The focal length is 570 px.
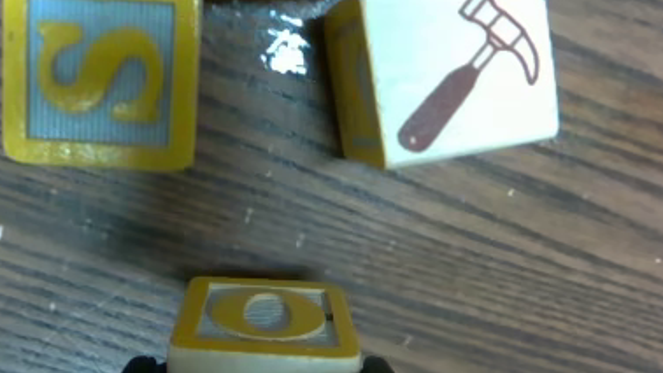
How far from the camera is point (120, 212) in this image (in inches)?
4.62

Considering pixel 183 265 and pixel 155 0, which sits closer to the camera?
pixel 155 0

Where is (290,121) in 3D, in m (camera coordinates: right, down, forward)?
(-0.009, -0.014, 0.123)

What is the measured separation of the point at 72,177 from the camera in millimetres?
114

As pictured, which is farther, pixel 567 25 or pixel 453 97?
pixel 567 25

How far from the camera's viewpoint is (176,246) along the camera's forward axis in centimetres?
12.1

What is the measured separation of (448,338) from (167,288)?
0.066m

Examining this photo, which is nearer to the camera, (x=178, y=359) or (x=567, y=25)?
(x=178, y=359)

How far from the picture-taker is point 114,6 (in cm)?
8.3

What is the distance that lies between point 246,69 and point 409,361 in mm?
77

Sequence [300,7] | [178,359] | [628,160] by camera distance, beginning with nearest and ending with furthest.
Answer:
[178,359] → [300,7] → [628,160]

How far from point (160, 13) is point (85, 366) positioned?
3.21 inches

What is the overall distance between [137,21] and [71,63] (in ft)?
0.040

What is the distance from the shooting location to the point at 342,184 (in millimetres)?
127

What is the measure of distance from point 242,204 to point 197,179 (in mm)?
11

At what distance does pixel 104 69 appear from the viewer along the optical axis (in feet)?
0.278

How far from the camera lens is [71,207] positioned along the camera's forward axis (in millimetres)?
115

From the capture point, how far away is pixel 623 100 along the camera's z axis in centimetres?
13.9

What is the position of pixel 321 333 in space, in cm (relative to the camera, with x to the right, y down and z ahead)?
(-0.2, 2.4, 9.2)

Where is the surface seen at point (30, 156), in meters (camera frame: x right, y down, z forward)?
(-0.047, -0.005, 0.084)

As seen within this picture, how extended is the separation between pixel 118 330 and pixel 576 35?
0.394ft

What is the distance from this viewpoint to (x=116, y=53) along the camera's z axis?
0.085 meters

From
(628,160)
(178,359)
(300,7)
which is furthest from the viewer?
(628,160)
